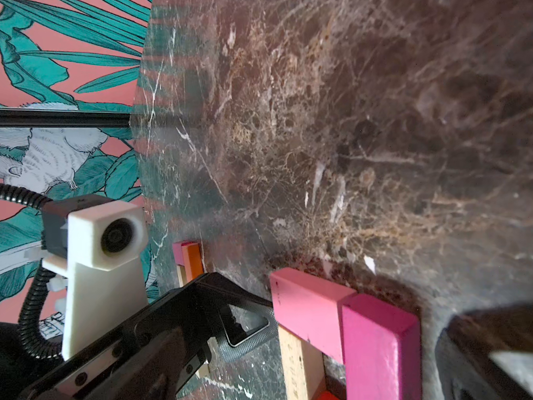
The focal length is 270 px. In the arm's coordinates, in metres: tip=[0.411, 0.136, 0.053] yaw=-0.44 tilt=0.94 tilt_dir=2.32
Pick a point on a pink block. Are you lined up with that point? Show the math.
Pink block: at (383, 345)
Going straight down, the gripper lands at: (356, 316)
Gap right in the picture ≈ 0.013 m
Gap up in the picture ≈ -0.004 m
Picture right, in the arm's axes = (cos(yaw), sin(yaw)) = (cos(-0.44), sin(-0.44)) = (0.905, -0.426)
Picture up, in the arm's axes = (-sin(yaw), cos(yaw)) = (0.426, 0.905)
Move = gap right × picture right + gap up × picture up = 0.013 × (0.905, -0.426) + (-0.004) × (0.426, 0.905) = (0.010, -0.009) m
New position = tip + move = (0.411, 0.136) + (0.010, -0.009) = (0.421, 0.127) m
Distance to move = √(0.010² + (-0.009)²) = 0.013 m
Lined up (within 0.02 m)? 0.013 < 0.02, so yes
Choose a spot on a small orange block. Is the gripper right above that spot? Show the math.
Small orange block: at (188, 256)
Going straight down, the gripper lands at: (356, 316)
Gap right in the picture ≈ -0.272 m
Gap up in the picture ≈ -0.063 m (measured parallel to the ground, though from here the point appears above the landing spot)
Picture right, in the arm's axes = (cos(yaw), sin(yaw)) = (cos(-0.44), sin(-0.44)) = (0.905, -0.426)
Picture up, in the arm's axes = (-sin(yaw), cos(yaw)) = (0.426, 0.905)
Move = gap right × picture right + gap up × picture up = -0.272 × (0.905, -0.426) + (-0.063) × (0.426, 0.905) = (-0.273, 0.059) m
New position = tip + move = (0.411, 0.136) + (-0.273, 0.059) = (0.138, 0.195) m
Distance to move = √((-0.273)² + 0.059²) = 0.279 m
Lined up (within 0.02 m)? 0.279 ≥ 0.02, so no
